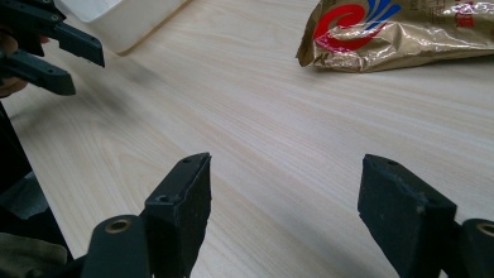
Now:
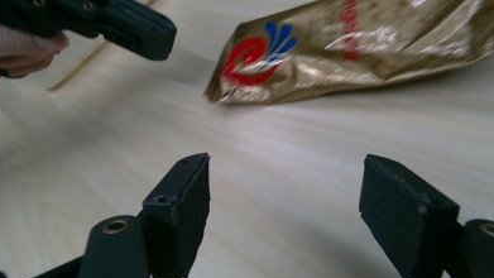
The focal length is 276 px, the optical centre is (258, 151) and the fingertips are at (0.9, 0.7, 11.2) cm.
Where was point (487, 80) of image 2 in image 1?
out of view
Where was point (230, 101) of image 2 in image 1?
[321, 67]
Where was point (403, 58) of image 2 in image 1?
out of view
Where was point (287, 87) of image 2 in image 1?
[387, 54]
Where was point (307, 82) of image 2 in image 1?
[412, 49]
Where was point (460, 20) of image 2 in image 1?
out of view
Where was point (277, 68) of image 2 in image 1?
[376, 35]
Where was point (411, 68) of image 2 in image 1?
out of view
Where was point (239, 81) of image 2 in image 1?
[332, 47]
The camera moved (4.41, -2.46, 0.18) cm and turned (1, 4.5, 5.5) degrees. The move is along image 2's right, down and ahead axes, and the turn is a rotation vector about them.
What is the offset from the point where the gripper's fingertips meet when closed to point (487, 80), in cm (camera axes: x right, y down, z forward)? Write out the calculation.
In image 1: out of view, so can't triangulate
Depth ≈ 15.1 cm
Right of the camera ≈ 12.7 cm
Down from the camera ≈ -3.9 cm
From the fingertips = (right, down, depth) − fingertips = (12.7, -3.9, 15.1) − (0.9, 0.7, 11.2) = (11.8, -4.6, 3.9) cm
Between the fingers? no
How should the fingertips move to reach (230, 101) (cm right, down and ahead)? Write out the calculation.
In image 1: (321, 67)
Lens distortion: small
Corrected for the turn = (321, 67) rotated by (-1, -4.5, -5.5) degrees = (290, 69)
Disparity in x = 290 − 230 = 60 px
Pixels from centre = 290 − 258 = 32 px
Depth = (focal length × move right − pixels from centre × move ahead) / disparity = (276 × 4.41 − 32 × 0.18) / 60 = (1217.16 − 5.76) / 60 = 1211.4 / 60 = 20.2 cm
Right of the camera = (x − centre x) × depth / focal length = (230 − 258) × 20.2 / 276 = -2.0 cm
Down from the camera = (y − centre y) × depth / focal length = (101 − 151) × 20.2 / 276 = -3.7 cm
From the fingertips = (right, down, depth) − fingertips = (-2.0, -3.7, 20.2) − (0.9, 0.7, 11.2) = (-2.9, -4.4, 9.0) cm
Between the fingers? no
